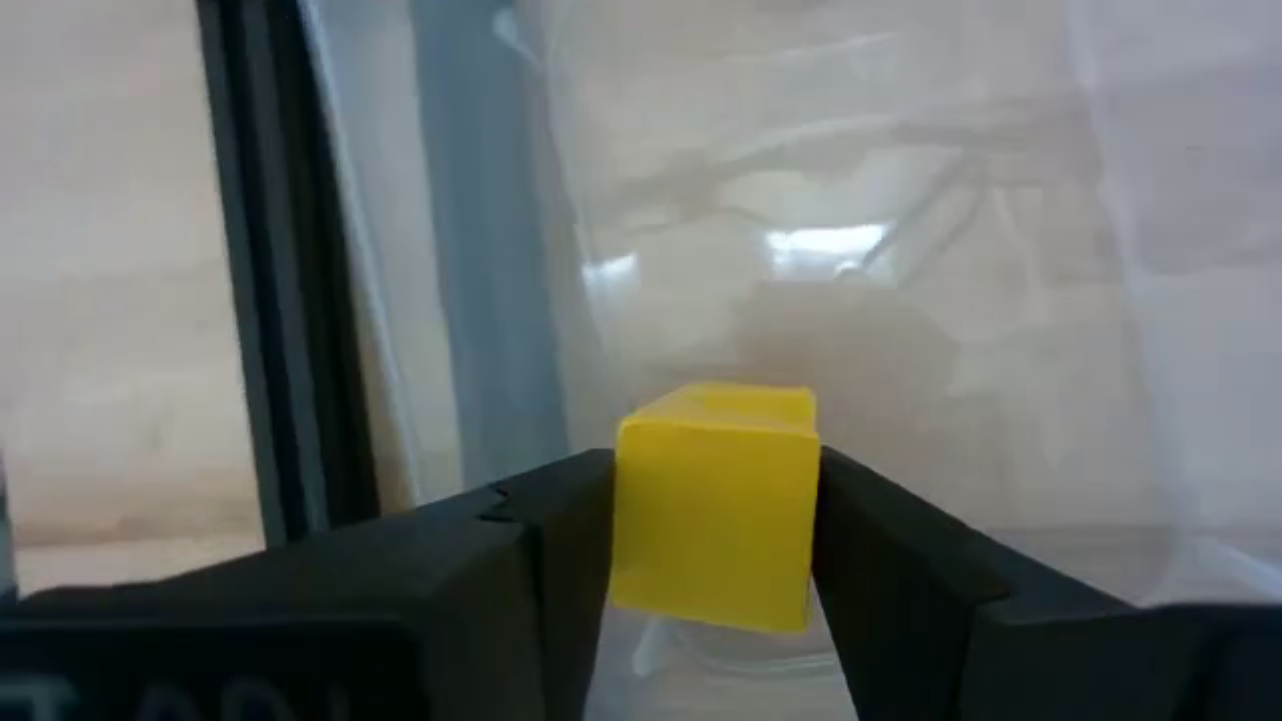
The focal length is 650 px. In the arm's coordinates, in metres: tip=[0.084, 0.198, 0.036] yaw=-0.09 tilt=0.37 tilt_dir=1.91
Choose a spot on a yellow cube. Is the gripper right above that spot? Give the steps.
Yellow cube: pixel (720, 491)
Spot straight below the gripper: (707, 479)
Gap right in the picture ≈ 0.003 m
Gap up in the picture ≈ 0.001 m
Picture right, in the arm's axes = (cos(yaw), sin(yaw)) = (cos(-0.09), sin(-0.09)) = (0.996, -0.090)
Picture up, in the arm's axes = (-sin(yaw), cos(yaw)) = (0.090, 0.996)
Move = gap right × picture right + gap up × picture up = 0.003 × (0.996, -0.090) + 0.001 × (0.090, 0.996) = (0.003, 0.001) m
Goal = tip + move = (0.084, 0.198) + (0.003, 0.001) = (0.087, 0.199) m
Distance to move = √(0.003² + 0.001²) = 0.003 m
Lined up (within 0.02 m)? 0.003 < 0.02, so yes
